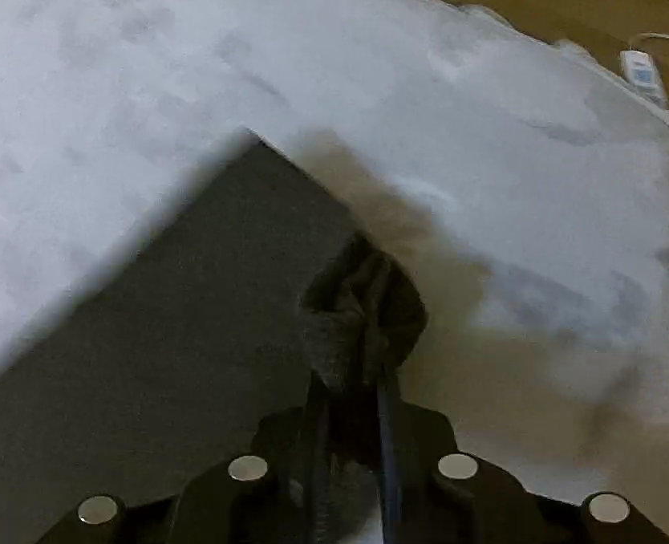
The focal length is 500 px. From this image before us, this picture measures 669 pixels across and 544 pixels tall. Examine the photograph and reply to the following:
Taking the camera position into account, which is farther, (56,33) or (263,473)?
(56,33)

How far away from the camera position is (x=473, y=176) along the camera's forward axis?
0.449 ft

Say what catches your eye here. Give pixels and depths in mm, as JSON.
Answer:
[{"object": "pants", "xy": [98, 366], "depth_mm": 140}, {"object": "remote", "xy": [643, 77], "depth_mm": 653}]

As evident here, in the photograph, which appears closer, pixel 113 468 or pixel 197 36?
pixel 113 468

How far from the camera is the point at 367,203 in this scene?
14.4cm

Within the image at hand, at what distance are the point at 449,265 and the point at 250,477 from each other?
75 mm

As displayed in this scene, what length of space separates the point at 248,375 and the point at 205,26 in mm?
197

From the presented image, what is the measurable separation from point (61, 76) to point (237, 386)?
0.27 m

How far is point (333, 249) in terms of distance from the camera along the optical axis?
0.14 m

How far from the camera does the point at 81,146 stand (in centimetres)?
21.7

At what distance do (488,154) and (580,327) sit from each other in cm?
6.0

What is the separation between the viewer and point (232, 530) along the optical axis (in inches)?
2.60

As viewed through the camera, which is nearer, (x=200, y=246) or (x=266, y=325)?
(x=266, y=325)

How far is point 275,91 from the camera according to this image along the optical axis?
18.5 centimetres

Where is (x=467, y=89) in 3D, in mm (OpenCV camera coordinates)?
(45, -61, 154)

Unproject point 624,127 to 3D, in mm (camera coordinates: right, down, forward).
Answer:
(89, -43, 129)

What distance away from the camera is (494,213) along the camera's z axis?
0.13 m

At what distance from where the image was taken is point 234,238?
0.15 metres
